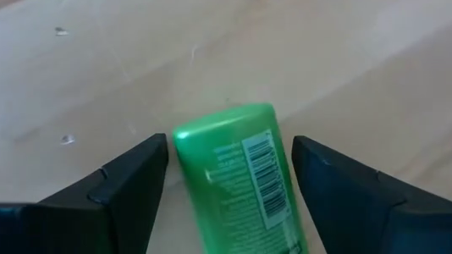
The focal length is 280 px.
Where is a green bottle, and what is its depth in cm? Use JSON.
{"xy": [229, 146], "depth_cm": 8.3}
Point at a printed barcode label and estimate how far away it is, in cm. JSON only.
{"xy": [259, 148], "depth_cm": 8.6}
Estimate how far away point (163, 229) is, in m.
0.10
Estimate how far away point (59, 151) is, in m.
0.10
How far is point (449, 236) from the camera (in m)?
0.04
